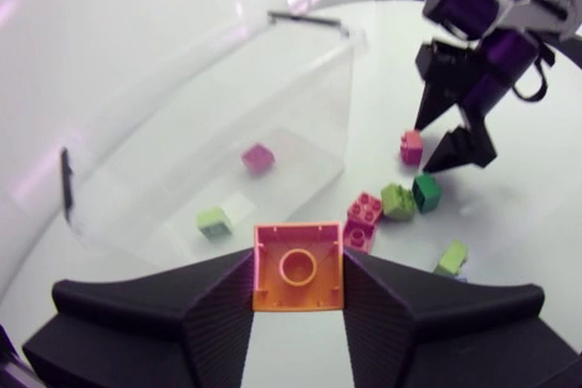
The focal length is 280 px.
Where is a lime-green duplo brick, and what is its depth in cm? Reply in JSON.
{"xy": [397, 195], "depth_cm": 28.0}
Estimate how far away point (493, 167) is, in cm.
30.9
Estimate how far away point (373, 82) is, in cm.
46.5
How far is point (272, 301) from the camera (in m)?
0.094
